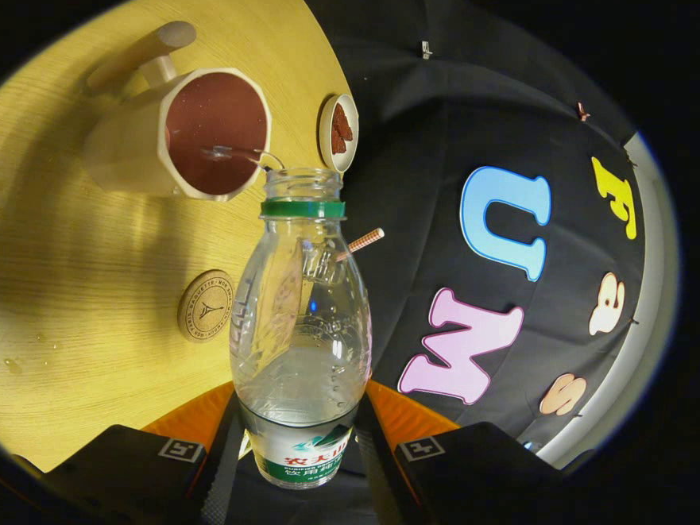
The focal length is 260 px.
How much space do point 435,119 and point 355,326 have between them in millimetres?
864

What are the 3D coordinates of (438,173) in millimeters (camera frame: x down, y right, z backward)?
(-286, 258, -671)

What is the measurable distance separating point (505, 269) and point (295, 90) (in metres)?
0.68

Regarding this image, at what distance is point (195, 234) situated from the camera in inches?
8.80

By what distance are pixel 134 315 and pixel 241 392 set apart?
5.66 inches

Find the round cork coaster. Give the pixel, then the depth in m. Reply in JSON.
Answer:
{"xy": [206, 305], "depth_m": 0.245}

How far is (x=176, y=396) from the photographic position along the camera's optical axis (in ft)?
0.70

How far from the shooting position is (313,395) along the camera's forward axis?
0.09 m

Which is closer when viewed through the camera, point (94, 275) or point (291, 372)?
point (291, 372)

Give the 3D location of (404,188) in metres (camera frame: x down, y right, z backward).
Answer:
(-0.230, 0.156, -0.680)

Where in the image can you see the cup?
(200, 133)

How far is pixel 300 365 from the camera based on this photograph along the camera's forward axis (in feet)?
0.29

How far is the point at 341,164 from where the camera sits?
59.0 cm

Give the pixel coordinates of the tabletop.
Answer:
(49, 241)

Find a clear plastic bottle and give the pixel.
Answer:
(301, 327)

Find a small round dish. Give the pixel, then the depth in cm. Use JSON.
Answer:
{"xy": [338, 133], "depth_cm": 53.0}

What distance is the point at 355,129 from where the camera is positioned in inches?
24.36

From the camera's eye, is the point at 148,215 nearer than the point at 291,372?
No

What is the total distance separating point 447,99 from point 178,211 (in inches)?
36.86

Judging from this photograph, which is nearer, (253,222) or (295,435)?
(295,435)

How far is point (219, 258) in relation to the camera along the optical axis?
0.868 ft

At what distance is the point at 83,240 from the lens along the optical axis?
10.4cm
